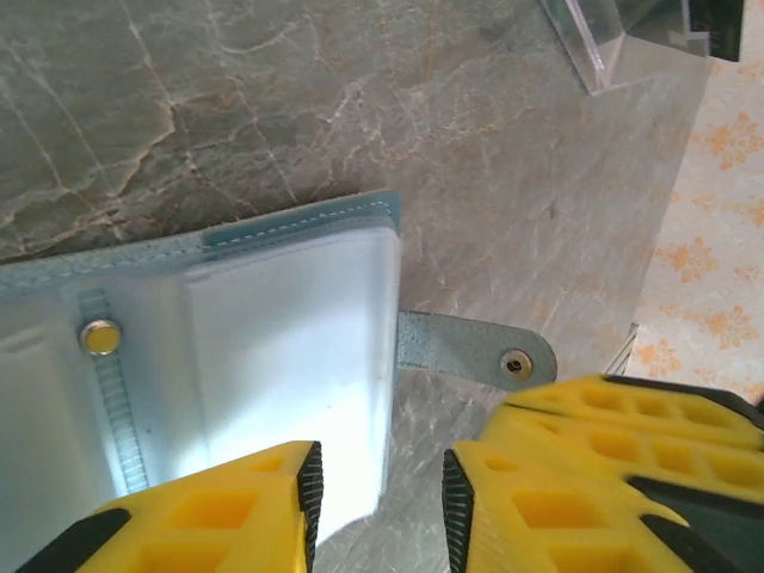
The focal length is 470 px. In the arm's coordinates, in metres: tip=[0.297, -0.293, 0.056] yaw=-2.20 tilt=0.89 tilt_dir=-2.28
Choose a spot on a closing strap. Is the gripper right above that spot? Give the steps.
Closing strap: pixel (472, 346)
Spot straight below the gripper: (281, 396)
Offset right in the picture ≈ 0.058 m
Offset up in the picture ≈ -0.011 m (as if seen from straight overhead; perspective puts the point's pixel above the landing spot)
Picture right, in the arm's axes = (cos(yaw), sin(yaw)) = (cos(-2.20), sin(-2.20)) = (-0.589, -0.808)
Picture up, in the arm's axes = (-sin(yaw), cos(yaw)) = (0.808, -0.589)
Move = offset right * picture right + offset up * picture up = 0.058 * (-0.589, -0.808) + (-0.011) * (0.808, -0.589) = (-0.043, -0.040) m
New position = tip + move = (0.297, -0.293) + (-0.043, -0.040) = (0.254, -0.333) m
Length of the move = sqrt((-0.043)^2 + (-0.040)^2) = 0.059 m
Lined up (within 0.02 m)? 0.059 >= 0.02, so no
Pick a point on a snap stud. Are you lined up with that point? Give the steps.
Snap stud: pixel (99, 338)
Spot straight below the gripper: (281, 396)
Offset right in the picture ≈ -0.030 m
Offset up in the picture ≈ 0.030 m
Picture right, in the arm's axes = (cos(yaw), sin(yaw)) = (cos(-2.20), sin(-2.20)) = (-0.589, -0.808)
Picture up, in the arm's axes = (-sin(yaw), cos(yaw)) = (0.808, -0.589)
Move = offset right * picture right + offset up * picture up = -0.030 * (-0.589, -0.808) + 0.030 * (0.808, -0.589) = (0.042, 0.007) m
New position = tip + move = (0.297, -0.293) + (0.042, 0.007) = (0.339, -0.286) m
Length of the move = sqrt(0.042^2 + 0.007^2) = 0.043 m
Lined up (within 0.02 m)? 0.043 >= 0.02, so no
